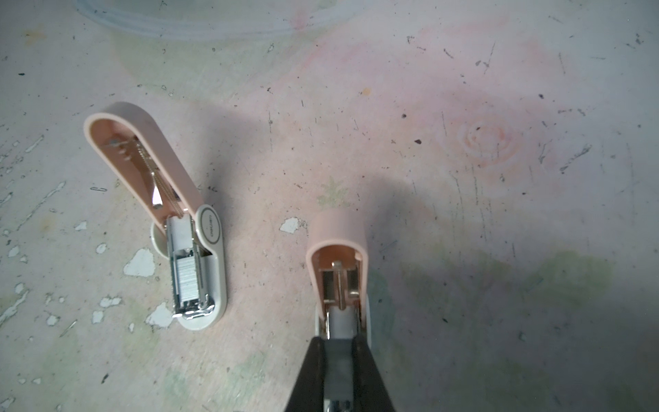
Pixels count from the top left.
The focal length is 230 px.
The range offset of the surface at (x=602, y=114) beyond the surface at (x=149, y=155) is 3.6 centimeters.
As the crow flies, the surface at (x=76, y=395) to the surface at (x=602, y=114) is 36.9 centimeters.
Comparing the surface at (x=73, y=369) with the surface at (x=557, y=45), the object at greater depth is the surface at (x=557, y=45).
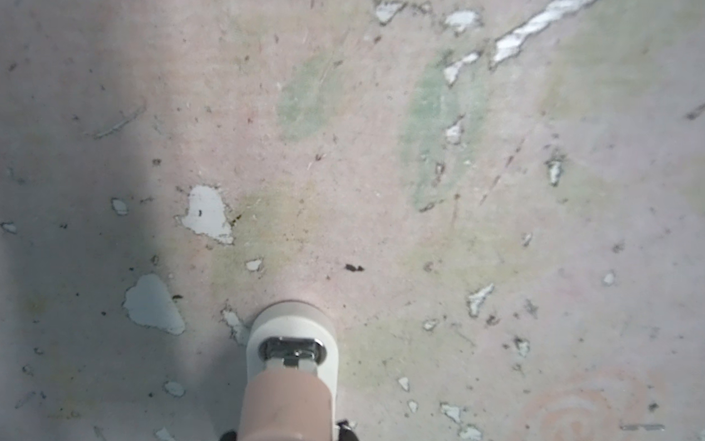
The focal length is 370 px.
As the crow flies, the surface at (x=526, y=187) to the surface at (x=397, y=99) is 4.0 centimeters.
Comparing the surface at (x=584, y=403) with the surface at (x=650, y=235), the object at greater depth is the surface at (x=584, y=403).
